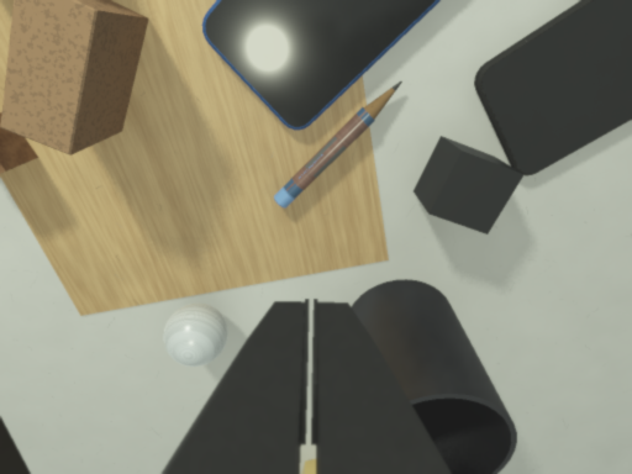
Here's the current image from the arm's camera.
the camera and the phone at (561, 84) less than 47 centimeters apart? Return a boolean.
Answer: True
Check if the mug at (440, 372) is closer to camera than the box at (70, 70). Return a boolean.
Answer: False
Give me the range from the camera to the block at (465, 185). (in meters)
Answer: The camera is 0.213 meters from the block at (465, 185).
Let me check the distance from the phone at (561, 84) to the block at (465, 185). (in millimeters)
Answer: roughly 79 millimeters
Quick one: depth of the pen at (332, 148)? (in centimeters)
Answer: Estimated at 23.0 centimeters.
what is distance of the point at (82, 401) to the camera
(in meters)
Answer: The point at (82, 401) sits about 0.333 meters away.
